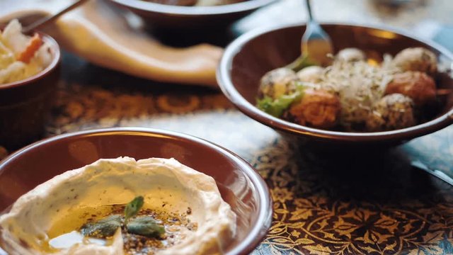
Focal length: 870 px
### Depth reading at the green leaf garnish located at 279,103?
26.2 in

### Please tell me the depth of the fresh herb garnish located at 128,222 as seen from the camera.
21.2 in

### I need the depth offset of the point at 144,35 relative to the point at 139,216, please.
11.4 in

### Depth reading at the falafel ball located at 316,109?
25.5 in

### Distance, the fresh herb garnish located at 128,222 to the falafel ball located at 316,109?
7.2 in

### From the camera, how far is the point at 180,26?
31.5 in

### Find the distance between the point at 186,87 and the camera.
31.3 in

